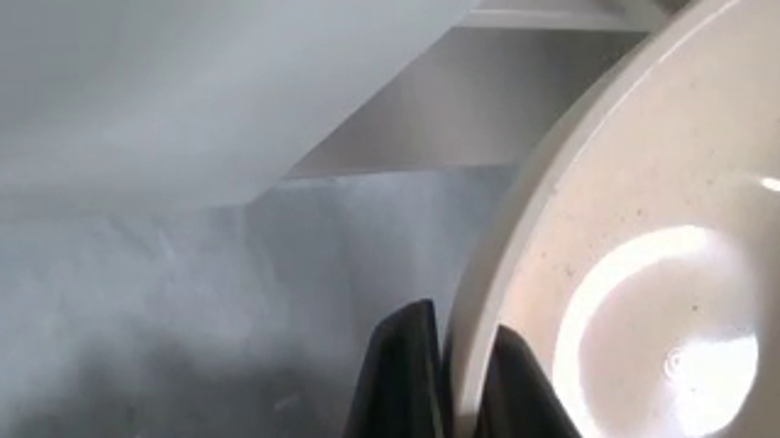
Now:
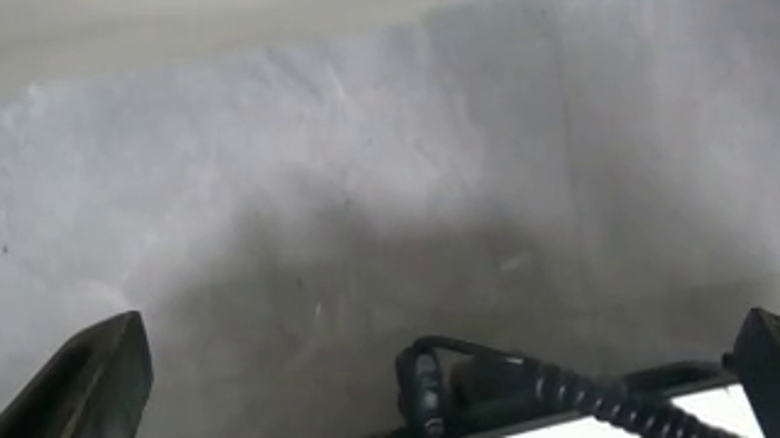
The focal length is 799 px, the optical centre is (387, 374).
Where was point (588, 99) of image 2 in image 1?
[366, 269]
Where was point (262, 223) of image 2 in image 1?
[100, 361]
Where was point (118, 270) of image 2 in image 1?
out of view
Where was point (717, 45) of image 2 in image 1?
[457, 234]
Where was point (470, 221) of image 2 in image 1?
[277, 362]
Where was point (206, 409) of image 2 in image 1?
out of view
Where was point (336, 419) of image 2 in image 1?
out of view
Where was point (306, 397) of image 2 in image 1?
out of view
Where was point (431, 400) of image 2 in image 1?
out of view
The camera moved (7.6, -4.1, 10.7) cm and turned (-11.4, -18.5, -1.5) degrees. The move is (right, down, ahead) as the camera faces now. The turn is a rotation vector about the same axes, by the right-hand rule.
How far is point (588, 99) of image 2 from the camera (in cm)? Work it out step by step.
Same point in image 1: (366, 269)
Lens distortion: small
Corrected for the turn = (366, 269) rotated by (11.4, 18.5, 1.5) degrees = (643, 93)
Disparity in x = 643 − 588 = 55 px
Pixels from centre = 643 − 387 = 256 px
Depth = (focal length × move right − pixels from centre × move ahead) ÷ disparity = (799 × 7.6 − 256 × 10.7) ÷ 55 = (6072.4 − 2739.2) ÷ 55 = 3333.2 ÷ 55 = 60.6 cm
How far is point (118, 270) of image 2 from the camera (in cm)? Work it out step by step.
Same point in image 1: out of view, so can't triangulate
Depth by eye ≈ 59.8 cm
